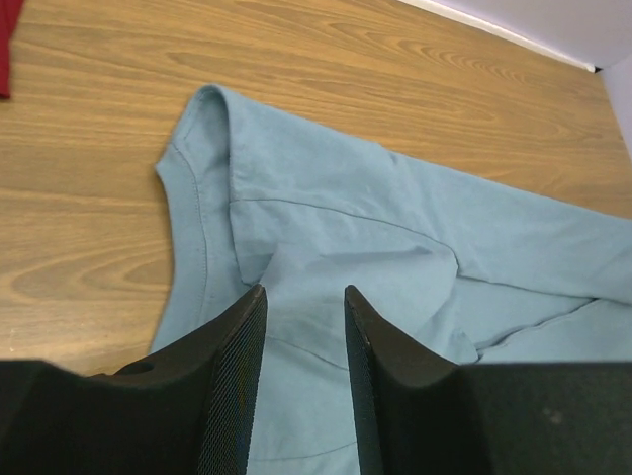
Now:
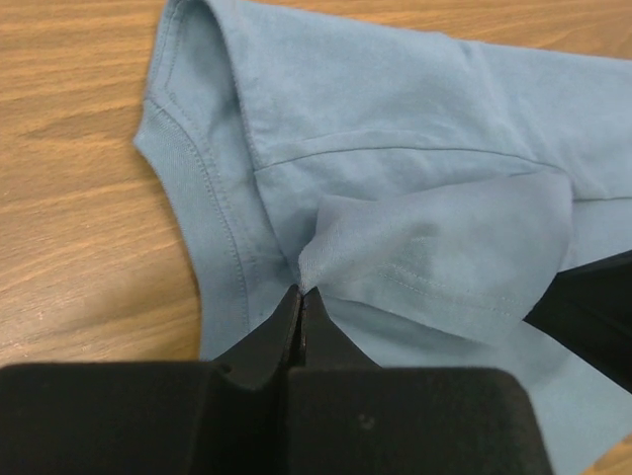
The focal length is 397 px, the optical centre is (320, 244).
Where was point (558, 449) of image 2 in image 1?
hidden
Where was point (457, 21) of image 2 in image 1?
[439, 151]
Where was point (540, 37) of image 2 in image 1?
[492, 171]
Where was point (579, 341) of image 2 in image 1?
moved
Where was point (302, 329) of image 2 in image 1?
on the gripper
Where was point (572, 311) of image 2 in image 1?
moved
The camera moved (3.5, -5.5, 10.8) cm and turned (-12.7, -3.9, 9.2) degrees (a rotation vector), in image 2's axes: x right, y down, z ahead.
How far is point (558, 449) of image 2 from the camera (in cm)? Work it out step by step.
Same point in image 1: hidden, so can't triangulate
Estimated depth ≈ 24.7 cm
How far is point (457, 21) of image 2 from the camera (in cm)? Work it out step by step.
Same point in image 1: (439, 151)
Lens distortion: small
Corrected for the turn = (439, 151) rotated by (12.7, 3.9, -9.2) degrees = (455, 25)
Shift in y = 25 - 21 = 4 px, too small to triangulate
Estimated depth ≈ 27.5 cm
